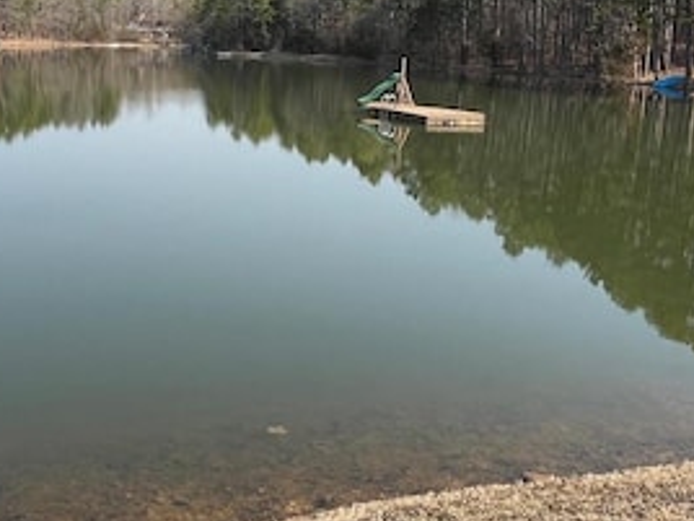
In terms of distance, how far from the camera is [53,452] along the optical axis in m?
8.11

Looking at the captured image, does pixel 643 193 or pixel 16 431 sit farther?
pixel 643 193

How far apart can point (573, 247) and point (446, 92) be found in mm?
37832

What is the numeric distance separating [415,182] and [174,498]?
1747 cm

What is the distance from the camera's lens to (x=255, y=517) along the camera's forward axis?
286 inches

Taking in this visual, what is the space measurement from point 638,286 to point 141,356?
8140 mm

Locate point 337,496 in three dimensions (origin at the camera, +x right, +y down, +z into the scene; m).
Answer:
(-0.10, 1.92, 7.70)

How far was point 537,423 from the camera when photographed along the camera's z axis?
942 centimetres

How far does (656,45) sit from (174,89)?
30.7 m

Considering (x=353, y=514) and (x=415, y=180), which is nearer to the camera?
(x=353, y=514)

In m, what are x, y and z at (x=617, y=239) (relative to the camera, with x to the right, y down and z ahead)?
(5.08, -0.44, 18.00)

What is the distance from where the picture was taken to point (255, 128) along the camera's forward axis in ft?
122

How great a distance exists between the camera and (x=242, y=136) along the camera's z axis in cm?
3441

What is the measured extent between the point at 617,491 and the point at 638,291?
8.17 meters

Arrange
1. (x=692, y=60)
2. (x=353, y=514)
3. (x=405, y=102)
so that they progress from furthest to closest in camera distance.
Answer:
(x=692, y=60) > (x=405, y=102) > (x=353, y=514)

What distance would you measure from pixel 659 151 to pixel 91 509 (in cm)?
2535

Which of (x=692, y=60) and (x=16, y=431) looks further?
(x=692, y=60)

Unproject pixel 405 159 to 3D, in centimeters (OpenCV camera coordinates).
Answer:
(172, -314, 2821)

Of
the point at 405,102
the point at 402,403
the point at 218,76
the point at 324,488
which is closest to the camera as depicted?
the point at 324,488

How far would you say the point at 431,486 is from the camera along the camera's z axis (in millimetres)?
7968

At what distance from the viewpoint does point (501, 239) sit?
703 inches

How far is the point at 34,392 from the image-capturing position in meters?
9.33

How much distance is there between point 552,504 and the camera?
6524 mm
